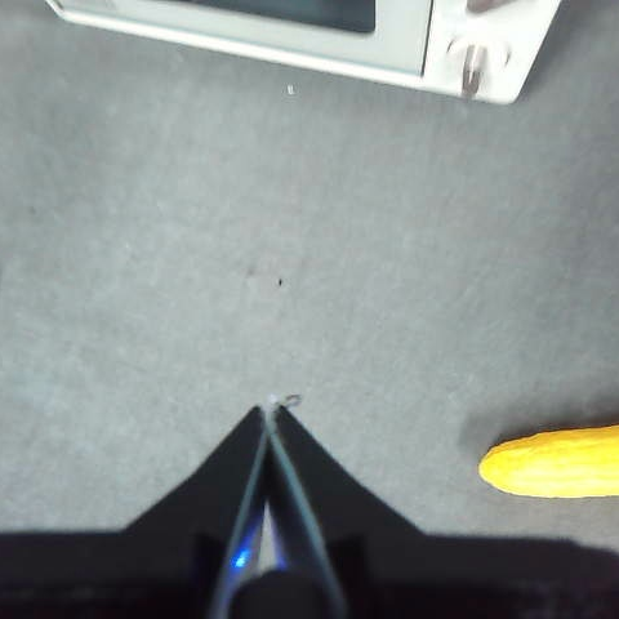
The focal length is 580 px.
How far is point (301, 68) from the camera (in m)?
0.459
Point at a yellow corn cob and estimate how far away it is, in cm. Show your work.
Location: (583, 459)
Edge pixels: (574, 429), (575, 498)
Size in the image = √((575 - 574)² + (498 - 429)²) = 69 px
Actual size ≈ 4.0 cm
Depth = focal length × actual size / size in the image = 580 × 4.0 / 69 = 33.6 cm
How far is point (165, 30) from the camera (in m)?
0.451
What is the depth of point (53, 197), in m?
0.474
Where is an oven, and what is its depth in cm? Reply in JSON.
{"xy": [364, 31], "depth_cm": 37.9}
